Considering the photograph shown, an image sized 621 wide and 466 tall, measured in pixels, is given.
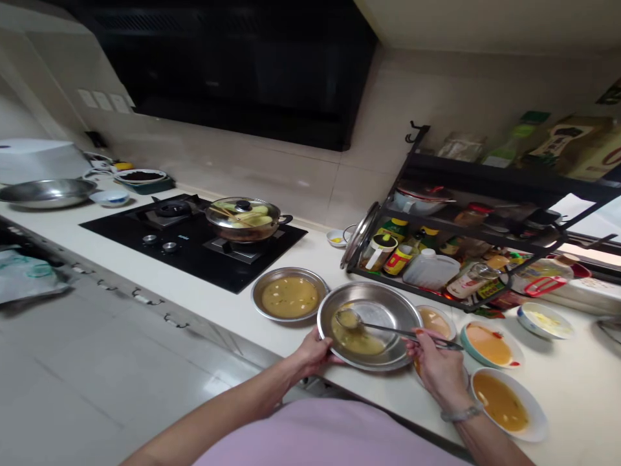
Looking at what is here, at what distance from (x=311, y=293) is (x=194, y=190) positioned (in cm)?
95.7

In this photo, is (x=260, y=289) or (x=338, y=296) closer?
(x=338, y=296)

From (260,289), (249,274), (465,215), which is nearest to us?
(465,215)

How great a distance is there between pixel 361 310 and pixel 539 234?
499mm

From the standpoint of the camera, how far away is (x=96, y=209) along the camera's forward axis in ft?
3.109

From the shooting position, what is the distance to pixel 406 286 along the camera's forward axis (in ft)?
2.243

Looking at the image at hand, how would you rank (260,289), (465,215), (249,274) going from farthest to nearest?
1. (249,274)
2. (260,289)
3. (465,215)

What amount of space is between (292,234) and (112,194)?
91.2cm

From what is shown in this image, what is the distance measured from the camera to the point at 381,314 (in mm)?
550

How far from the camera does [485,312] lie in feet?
1.959

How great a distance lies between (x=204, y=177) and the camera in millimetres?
1244

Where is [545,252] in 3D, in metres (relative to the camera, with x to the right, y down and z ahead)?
(0.555, 0.060, 0.438)

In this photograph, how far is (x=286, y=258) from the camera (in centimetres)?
77.5

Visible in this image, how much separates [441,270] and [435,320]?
0.184 meters

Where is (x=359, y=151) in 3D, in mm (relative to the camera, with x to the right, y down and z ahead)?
(159, -346, 635)

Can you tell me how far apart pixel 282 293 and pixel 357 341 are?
0.257m

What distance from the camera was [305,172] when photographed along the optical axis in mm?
1099

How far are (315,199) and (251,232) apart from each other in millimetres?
529

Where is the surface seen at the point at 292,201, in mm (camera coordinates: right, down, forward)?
(-97, -230, 1094)

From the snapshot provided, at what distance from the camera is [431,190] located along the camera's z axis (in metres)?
0.495

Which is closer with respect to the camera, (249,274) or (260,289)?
(260,289)

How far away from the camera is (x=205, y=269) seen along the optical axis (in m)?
0.672

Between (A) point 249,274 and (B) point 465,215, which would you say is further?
(A) point 249,274
